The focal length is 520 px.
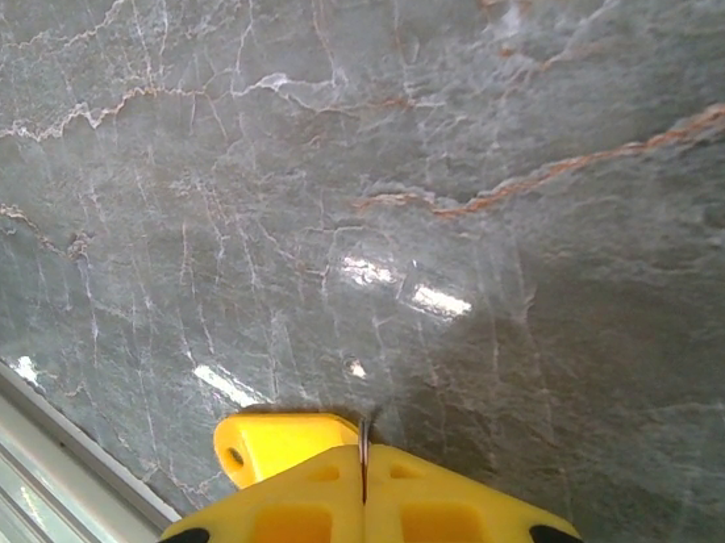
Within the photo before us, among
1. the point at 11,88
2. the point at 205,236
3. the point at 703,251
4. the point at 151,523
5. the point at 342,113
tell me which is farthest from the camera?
the point at 151,523

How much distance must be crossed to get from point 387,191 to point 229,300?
4.9cm

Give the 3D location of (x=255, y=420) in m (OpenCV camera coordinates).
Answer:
(-0.024, 0.034, 0.117)

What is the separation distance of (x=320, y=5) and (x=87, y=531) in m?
0.209

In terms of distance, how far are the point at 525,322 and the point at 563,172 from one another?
0.023m

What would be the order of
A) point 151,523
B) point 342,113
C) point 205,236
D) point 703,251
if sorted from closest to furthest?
1. point 703,251
2. point 342,113
3. point 205,236
4. point 151,523

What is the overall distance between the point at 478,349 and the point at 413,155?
33 mm

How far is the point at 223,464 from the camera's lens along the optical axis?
12.7 centimetres

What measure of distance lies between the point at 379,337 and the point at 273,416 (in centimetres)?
3.7

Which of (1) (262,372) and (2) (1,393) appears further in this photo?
(2) (1,393)

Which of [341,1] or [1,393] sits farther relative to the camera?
[1,393]

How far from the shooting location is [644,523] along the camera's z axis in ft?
0.247

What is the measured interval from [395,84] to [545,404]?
0.056 m

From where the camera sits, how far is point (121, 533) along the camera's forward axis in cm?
18.1

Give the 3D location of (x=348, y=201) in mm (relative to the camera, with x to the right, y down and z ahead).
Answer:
(-3, -12, 92)

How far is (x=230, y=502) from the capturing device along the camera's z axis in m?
0.070

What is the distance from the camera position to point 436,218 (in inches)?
3.27

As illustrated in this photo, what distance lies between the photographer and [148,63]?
11.3cm

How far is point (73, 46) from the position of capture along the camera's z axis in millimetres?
127

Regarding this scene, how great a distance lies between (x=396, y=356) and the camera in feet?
0.307

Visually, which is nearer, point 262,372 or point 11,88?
point 262,372

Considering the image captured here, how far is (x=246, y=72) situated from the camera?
9.8 cm

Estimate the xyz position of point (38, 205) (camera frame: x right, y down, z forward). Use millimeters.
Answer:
(-98, -20, 155)
